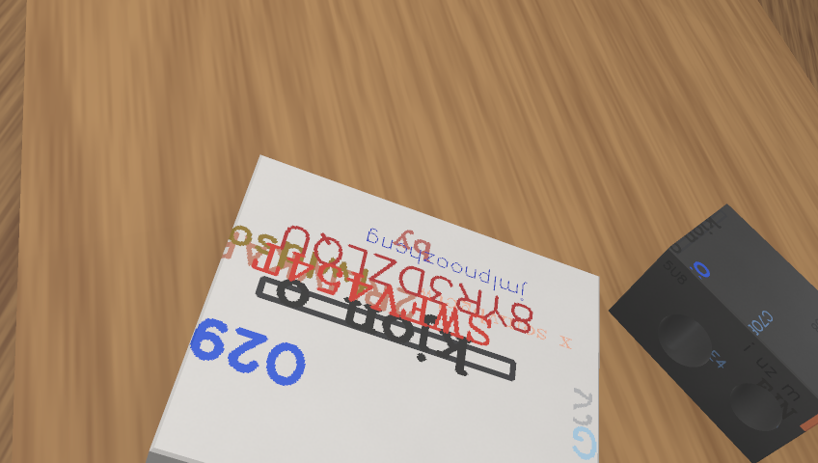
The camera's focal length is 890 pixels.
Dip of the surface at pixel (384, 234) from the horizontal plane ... 0°
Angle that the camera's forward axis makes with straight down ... 43°
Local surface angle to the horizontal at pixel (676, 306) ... 90°
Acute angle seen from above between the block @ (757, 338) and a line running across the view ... 47°
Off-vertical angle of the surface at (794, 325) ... 90°
